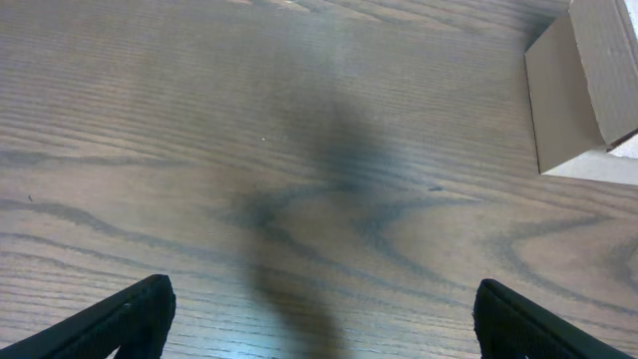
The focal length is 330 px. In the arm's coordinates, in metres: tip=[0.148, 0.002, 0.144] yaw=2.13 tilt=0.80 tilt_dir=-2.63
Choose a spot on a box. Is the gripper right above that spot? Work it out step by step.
Box: at (581, 56)
Going straight down, the gripper lands at: (308, 295)
Error right in the image ≈ 0.203 m
Error up in the image ≈ 0.174 m
Image right, in the arm's axes = (cos(yaw), sin(yaw)) = (cos(2.13), sin(2.13)) = (-0.531, 0.848)
Image up, in the arm's axes = (-sin(yaw), cos(yaw)) = (-0.848, -0.531)
Move = error right × image right + error up × image up = 0.203 × (-0.531, 0.848) + 0.174 × (-0.848, -0.531) = (-0.255, 0.080) m
New position = tip + move = (0.148, 0.002) + (-0.255, 0.080) = (-0.107, 0.082) m
Length of the move = √((-0.255)² + 0.080²) = 0.267 m
Lined up (within 0.02 m)? 0.267 ≥ 0.02, so no
